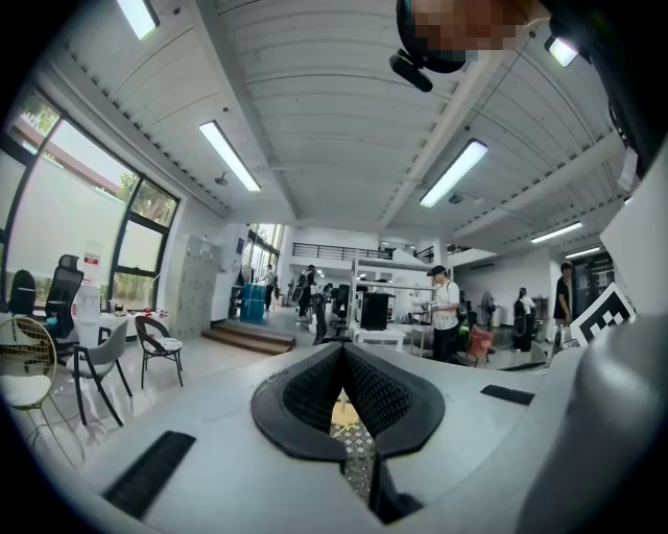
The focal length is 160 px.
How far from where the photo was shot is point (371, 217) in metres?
3.298

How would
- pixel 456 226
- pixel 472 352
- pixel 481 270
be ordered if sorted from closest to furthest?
pixel 472 352, pixel 456 226, pixel 481 270

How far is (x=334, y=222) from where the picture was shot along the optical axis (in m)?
3.362

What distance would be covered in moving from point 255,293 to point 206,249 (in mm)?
1620

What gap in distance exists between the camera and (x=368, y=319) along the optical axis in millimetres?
1917

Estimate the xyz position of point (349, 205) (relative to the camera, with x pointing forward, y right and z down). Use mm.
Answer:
(2917, 226, -1167)

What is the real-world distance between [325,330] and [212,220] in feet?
11.233

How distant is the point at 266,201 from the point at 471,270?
22.922 feet

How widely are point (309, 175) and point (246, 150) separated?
0.953 metres

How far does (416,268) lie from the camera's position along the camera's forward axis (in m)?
2.905

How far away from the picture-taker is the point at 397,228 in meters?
3.357

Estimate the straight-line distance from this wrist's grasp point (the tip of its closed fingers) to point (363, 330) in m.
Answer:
1.943

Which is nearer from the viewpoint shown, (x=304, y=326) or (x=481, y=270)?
(x=304, y=326)

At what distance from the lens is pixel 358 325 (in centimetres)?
211.7

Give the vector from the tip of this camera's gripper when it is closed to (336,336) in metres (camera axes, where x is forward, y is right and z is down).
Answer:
(2.071, -0.020, 0.970)

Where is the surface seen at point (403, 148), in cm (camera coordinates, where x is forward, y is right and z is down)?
(149.9, 76.5, -137.1)

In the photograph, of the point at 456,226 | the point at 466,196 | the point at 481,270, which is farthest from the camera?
the point at 481,270

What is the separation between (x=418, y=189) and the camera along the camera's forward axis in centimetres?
216.4

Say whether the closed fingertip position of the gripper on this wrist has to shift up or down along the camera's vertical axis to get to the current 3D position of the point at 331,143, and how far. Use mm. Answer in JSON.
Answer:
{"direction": "up", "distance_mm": 1488}

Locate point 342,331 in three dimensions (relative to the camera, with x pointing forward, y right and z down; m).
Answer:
(2.486, 0.090, 1.072)

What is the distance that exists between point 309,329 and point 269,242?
332.9 cm

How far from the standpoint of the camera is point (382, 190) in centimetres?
234.7

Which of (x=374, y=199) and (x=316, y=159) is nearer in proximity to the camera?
(x=316, y=159)

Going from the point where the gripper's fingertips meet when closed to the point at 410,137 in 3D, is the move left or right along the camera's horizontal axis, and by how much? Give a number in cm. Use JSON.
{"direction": "right", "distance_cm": 77.9}

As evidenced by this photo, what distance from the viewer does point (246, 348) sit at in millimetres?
2303

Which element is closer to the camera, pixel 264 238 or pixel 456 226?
pixel 456 226

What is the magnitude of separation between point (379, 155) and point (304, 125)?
0.945 meters
